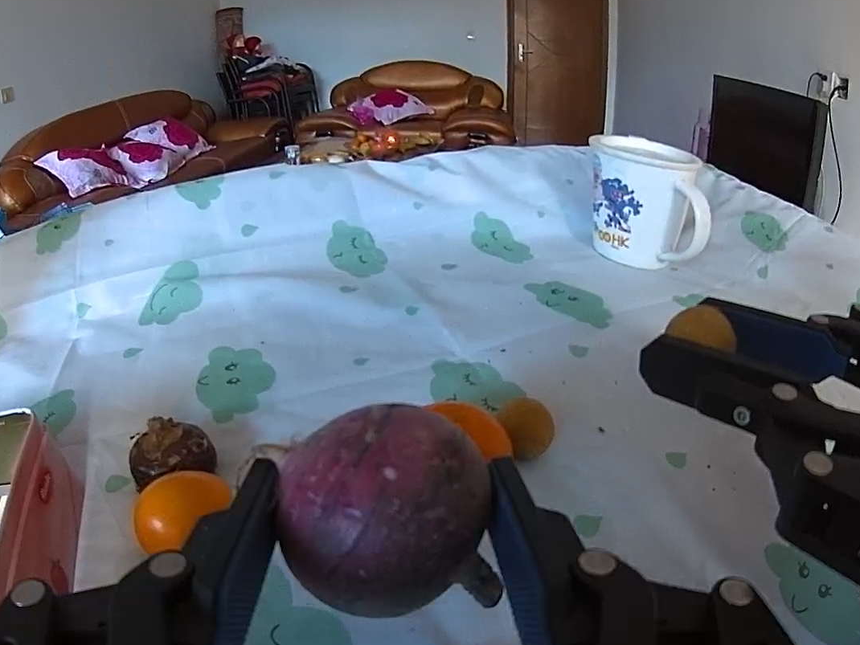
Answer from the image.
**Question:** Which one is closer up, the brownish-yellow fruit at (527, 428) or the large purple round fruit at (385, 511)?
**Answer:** The large purple round fruit

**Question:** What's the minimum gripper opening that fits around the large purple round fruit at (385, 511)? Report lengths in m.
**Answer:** 0.046 m

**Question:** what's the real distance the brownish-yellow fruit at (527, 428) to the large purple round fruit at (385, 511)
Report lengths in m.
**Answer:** 0.123 m

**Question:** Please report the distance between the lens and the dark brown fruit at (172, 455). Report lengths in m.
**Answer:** 0.184 m

